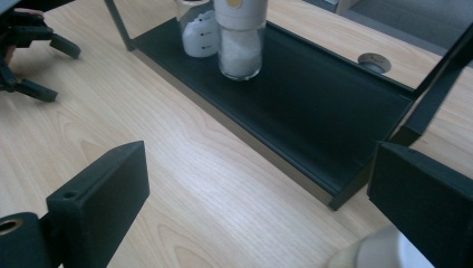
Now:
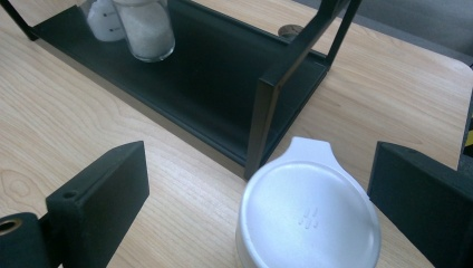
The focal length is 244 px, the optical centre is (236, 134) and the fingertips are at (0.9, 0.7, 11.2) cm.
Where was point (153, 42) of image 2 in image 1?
[245, 64]
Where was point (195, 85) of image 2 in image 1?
[279, 107]
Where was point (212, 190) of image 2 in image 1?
[297, 213]
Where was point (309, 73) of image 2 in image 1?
[394, 105]
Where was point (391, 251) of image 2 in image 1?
out of view
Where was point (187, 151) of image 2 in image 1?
[271, 170]
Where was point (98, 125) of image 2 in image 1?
[187, 135]
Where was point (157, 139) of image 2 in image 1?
[243, 155]
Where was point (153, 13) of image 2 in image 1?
[250, 38]
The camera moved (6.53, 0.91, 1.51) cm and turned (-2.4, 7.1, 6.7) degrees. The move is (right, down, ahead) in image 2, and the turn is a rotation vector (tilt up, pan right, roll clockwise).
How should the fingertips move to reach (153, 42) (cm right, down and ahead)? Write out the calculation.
In image 1: (245, 64)
Lens distortion: small
With the camera's turn undone = (245, 64) rotated by (2.4, -7.1, -6.7) degrees = (206, 54)
Parallax in x = 206 - 153 = 53 px
Pixels from centre = 206 - 236 = -30 px
Depth = (focal length * move right - pixels from centre * move ahead) / parallax = (244 * 6.53 - (-30) * 1.51) / 53 = (1593.32 - (-45.3)) / 53 = 1638.62 / 53 = 30.9 cm
Right of the camera = (x - centre x) * depth / focal length = (153 - 236) * 30.9 / 244 = -10.5 cm
Down from the camera = (y - centre y) * depth / focal length = (42 - 134) * 30.9 / 244 = -11.7 cm
From the fingertips = (right, down, depth) - fingertips = (-10.5, -11.7, 30.9) - (0.9, 0.7, 11.2) = (-11.4, -12.4, 19.7) cm
Would the fingertips close on that exact spot? no
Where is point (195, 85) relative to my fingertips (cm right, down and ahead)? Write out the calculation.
In image 1: (279, 107)
Lens distortion: small
With the camera's turn undone = (279, 107) rotated by (2.4, -7.1, -6.7) degrees = (245, 94)
Parallax in x = 245 - 195 = 50 px
Pixels from centre = 245 - 236 = 9 px
Depth = (focal length * move right - pixels from centre * move ahead) / parallax = (244 * 6.53 - 9 * 1.51) / 50 = (1593.32 - 13.59) / 50 = 1579.73 / 50 = 31.6 cm
Right of the camera = (x - centre x) * depth / focal length = (195 - 236) * 31.6 / 244 = -5.3 cm
Down from the camera = (y - centre y) * depth / focal length = (85 - 134) * 31.6 / 244 = -6.3 cm
From the fingertips = (right, down, depth) - fingertips = (-5.3, -6.3, 31.6) - (0.9, 0.7, 11.2) = (-6.2, -7.0, 20.4) cm
Would the fingertips close on that exact spot? no
